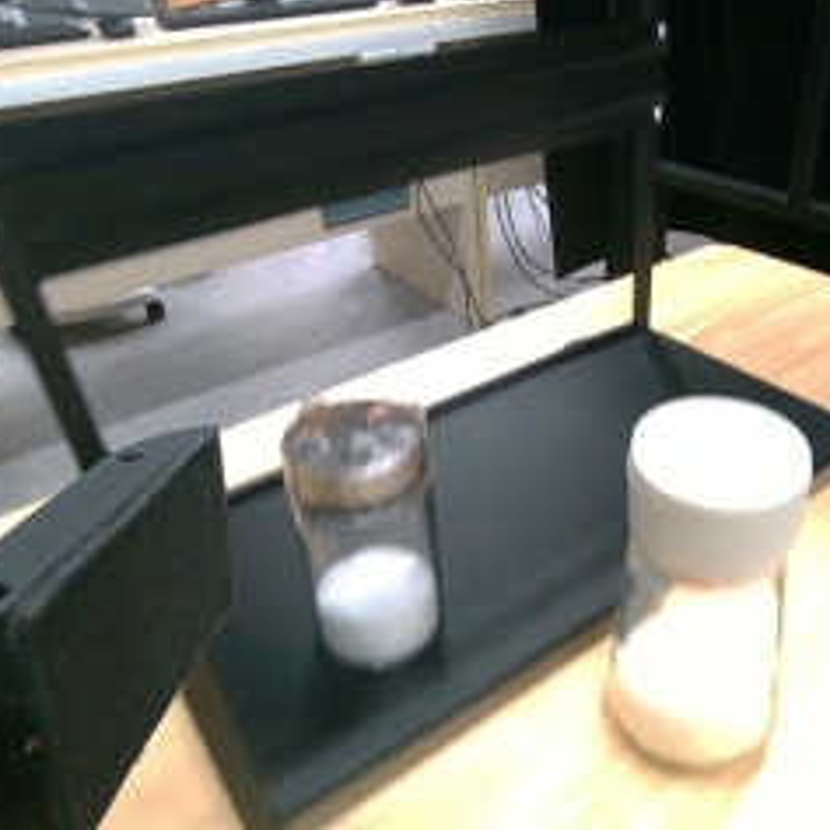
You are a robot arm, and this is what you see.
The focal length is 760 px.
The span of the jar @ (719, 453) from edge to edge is 0.050 m.
